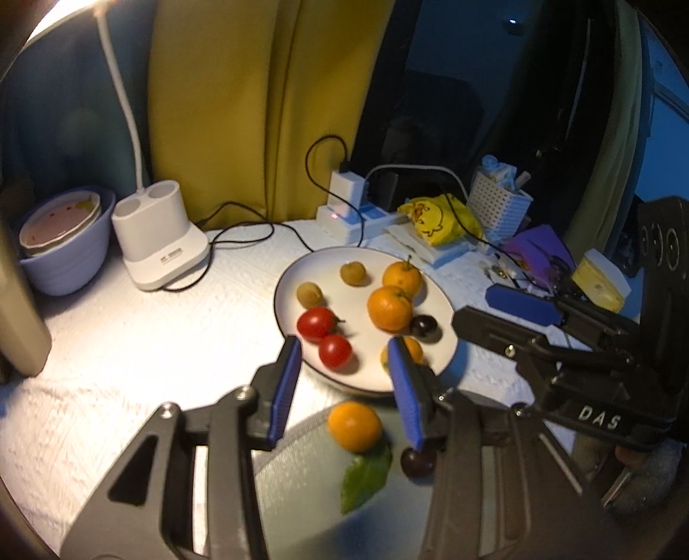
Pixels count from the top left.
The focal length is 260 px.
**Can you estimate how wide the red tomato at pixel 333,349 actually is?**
26 millimeters

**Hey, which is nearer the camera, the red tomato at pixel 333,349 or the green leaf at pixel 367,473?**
the green leaf

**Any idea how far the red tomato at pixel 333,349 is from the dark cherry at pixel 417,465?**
107 millimeters

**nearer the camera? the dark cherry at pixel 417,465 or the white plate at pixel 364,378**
the dark cherry

